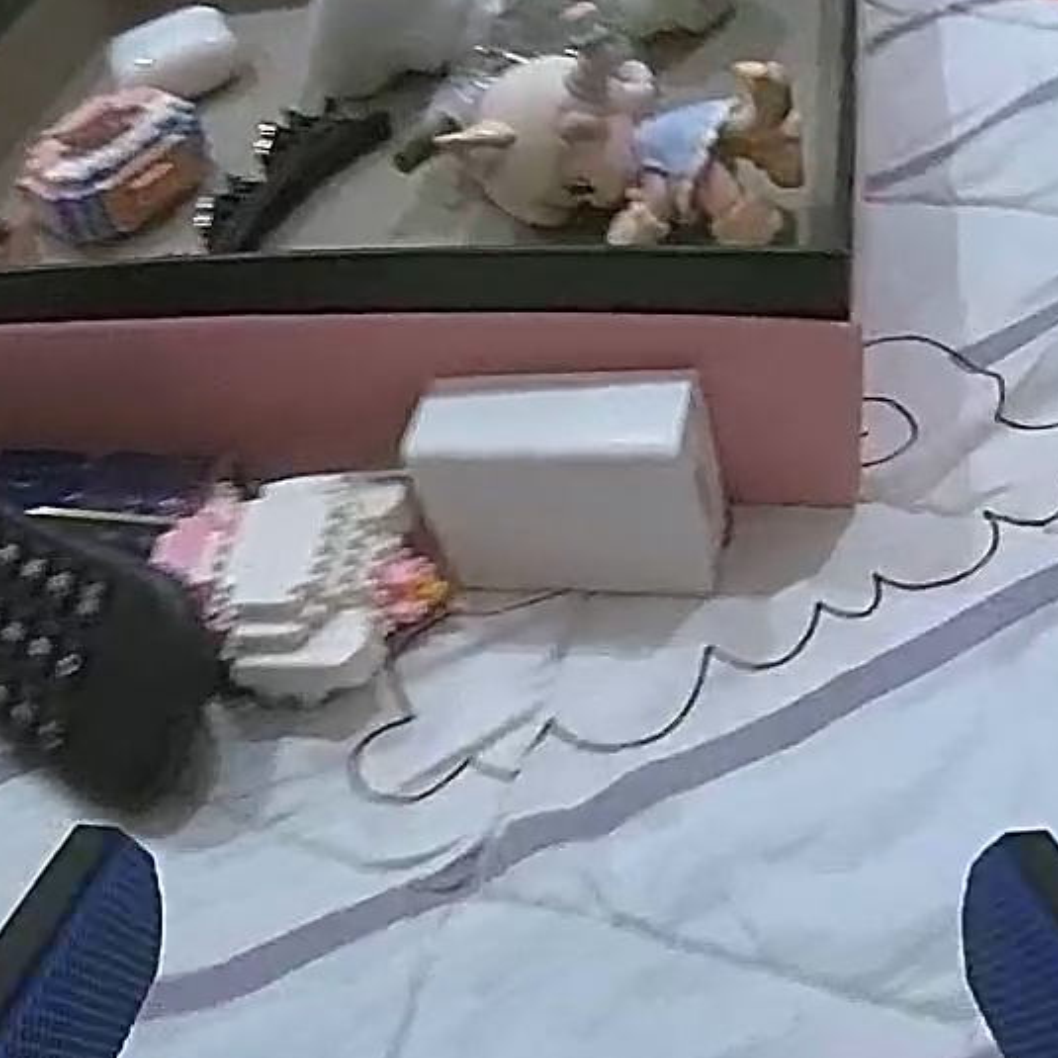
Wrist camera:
I want a half-size crop that includes the part of the tray at (303, 362). Which half do I discard, right or left?

Right.

With 12 o'clock as straight ahead, which is closer to the direction of the cloth at (778, 1055) for a viewer at the camera looking where it looks: 3 o'clock or 9 o'clock?

3 o'clock.

